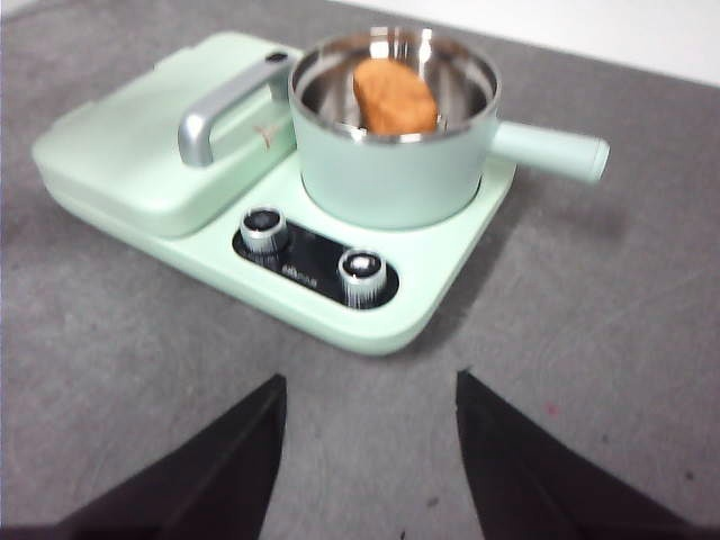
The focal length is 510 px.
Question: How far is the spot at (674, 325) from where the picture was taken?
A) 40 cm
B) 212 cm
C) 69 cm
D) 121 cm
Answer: A) 40 cm

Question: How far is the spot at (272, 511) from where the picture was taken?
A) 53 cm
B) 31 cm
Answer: B) 31 cm

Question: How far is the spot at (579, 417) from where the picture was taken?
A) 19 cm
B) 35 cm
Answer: B) 35 cm

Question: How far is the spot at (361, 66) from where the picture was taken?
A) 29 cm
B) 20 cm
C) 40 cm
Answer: C) 40 cm

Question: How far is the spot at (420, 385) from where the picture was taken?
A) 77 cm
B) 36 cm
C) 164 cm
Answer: B) 36 cm

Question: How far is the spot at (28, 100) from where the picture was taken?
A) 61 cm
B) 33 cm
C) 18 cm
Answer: A) 61 cm

